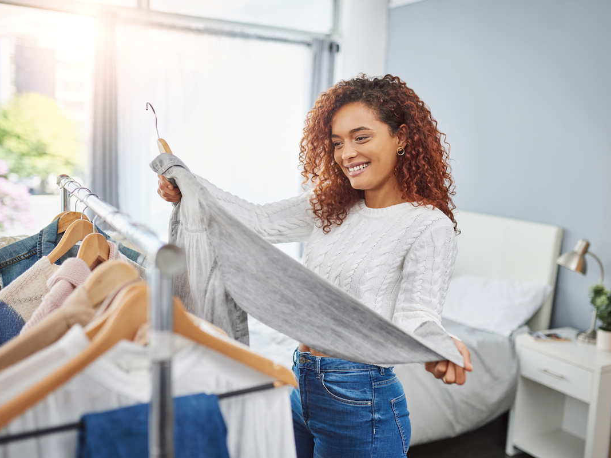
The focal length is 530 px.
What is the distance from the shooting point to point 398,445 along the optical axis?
113 cm

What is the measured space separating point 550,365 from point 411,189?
153 centimetres

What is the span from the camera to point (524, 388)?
2486 millimetres

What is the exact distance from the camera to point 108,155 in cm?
338

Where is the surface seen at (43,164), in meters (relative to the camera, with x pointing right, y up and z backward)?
(-1.77, 0.43, -3.60)

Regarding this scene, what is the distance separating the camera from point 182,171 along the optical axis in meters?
1.02

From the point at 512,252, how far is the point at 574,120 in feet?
2.42

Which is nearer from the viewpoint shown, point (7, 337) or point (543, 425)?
point (7, 337)

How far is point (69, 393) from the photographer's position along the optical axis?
0.60 m

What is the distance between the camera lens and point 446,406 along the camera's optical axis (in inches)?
90.6

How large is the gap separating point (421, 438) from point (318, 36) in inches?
118

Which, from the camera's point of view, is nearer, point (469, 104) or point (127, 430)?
point (127, 430)

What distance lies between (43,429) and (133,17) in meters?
3.37

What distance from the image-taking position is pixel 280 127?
4033 mm

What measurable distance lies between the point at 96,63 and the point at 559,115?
2.68 metres

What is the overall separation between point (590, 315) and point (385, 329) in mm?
2126

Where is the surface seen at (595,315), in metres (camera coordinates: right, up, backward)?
(1.29, -0.39, -2.36)

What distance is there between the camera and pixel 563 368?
2257mm

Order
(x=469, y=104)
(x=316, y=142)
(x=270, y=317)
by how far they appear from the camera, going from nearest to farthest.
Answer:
(x=270, y=317) < (x=316, y=142) < (x=469, y=104)

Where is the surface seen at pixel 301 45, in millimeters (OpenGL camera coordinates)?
(-32, 1399, -4055)

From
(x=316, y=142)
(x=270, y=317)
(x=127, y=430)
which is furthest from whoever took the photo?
(x=316, y=142)

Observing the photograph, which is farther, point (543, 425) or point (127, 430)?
point (543, 425)

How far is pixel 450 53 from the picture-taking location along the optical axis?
3424mm
